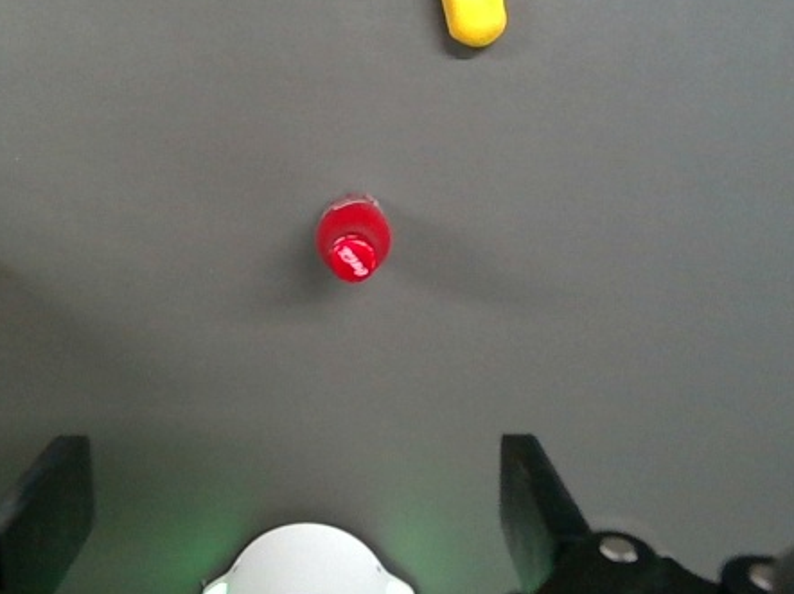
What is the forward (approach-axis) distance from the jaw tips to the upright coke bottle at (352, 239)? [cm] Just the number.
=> 25.2
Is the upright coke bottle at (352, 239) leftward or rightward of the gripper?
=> right
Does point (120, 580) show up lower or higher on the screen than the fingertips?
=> lower
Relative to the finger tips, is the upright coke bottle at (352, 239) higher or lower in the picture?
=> higher
